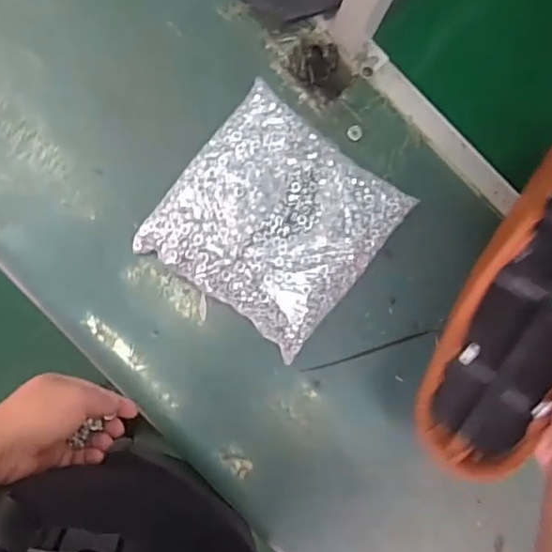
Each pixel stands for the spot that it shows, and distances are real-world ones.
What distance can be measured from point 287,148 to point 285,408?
323 mm

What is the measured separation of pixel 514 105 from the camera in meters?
1.49

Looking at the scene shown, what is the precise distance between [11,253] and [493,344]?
1.875 ft

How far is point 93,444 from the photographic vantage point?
1.780ft

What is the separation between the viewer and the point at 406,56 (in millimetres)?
1634

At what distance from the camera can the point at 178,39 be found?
0.76 m

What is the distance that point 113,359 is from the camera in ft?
2.34

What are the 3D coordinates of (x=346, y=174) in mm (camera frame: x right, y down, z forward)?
(86, -124, 717)

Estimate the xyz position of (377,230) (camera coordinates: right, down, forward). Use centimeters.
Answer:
(12.5, -5.6, 72.3)

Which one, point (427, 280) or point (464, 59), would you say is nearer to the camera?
point (427, 280)

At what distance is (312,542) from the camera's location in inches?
29.38

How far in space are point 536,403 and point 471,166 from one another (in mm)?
330

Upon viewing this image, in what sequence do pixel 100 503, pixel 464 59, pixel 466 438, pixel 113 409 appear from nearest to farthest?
pixel 100 503 → pixel 113 409 → pixel 466 438 → pixel 464 59

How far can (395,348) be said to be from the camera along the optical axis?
0.75 m

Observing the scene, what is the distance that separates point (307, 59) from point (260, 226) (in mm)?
249

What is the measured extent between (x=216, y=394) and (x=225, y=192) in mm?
254

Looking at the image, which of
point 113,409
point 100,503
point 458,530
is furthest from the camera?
point 458,530

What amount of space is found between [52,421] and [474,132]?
1.46m

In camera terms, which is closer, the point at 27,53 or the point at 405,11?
the point at 27,53

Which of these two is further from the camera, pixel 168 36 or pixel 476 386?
pixel 168 36

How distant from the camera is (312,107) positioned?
77.4cm

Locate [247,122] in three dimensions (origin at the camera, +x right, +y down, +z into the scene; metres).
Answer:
(-0.035, -0.185, 0.711)

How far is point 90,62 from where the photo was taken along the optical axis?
2.440 ft
